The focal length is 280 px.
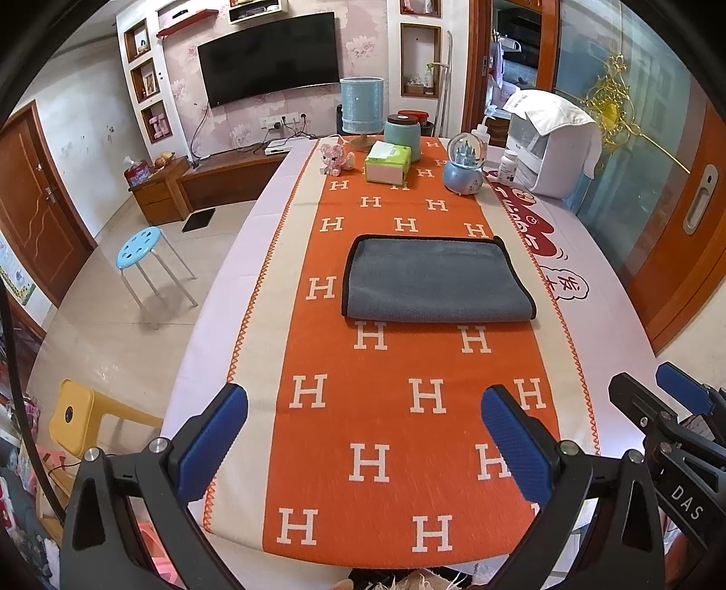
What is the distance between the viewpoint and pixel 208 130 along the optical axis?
71.37 inches

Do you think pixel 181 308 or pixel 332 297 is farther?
pixel 181 308

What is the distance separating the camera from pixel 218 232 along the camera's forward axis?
181.8 cm

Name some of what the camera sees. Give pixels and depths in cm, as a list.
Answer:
- orange H-patterned runner [399,409]: 32.0 cm
- pink toy [334,160]: 66.3 cm
- blue stool [139,243]: 107.5 cm
- green tissue box [388,162]: 60.6 cm
- teal jar [402,132]: 65.1 cm
- white appliance [551,150]: 50.8 cm

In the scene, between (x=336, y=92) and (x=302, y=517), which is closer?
(x=302, y=517)

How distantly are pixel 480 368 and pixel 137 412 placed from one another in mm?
1286

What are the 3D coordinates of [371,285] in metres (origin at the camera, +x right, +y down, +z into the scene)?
(0.015, -0.033, 0.423)

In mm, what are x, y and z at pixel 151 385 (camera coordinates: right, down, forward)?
(-1094, 410, 1113)

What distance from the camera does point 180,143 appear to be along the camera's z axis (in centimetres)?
179.3

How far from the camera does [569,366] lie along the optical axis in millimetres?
334

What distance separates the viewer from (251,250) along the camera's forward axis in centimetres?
51.6

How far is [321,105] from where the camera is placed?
176.5cm

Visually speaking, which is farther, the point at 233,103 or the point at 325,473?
the point at 233,103

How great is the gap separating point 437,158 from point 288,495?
35.38 inches

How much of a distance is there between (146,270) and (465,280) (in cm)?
217.6

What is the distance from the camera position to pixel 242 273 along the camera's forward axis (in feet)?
1.564

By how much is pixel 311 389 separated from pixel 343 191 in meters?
0.484

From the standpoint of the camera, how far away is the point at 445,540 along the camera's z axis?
216 millimetres
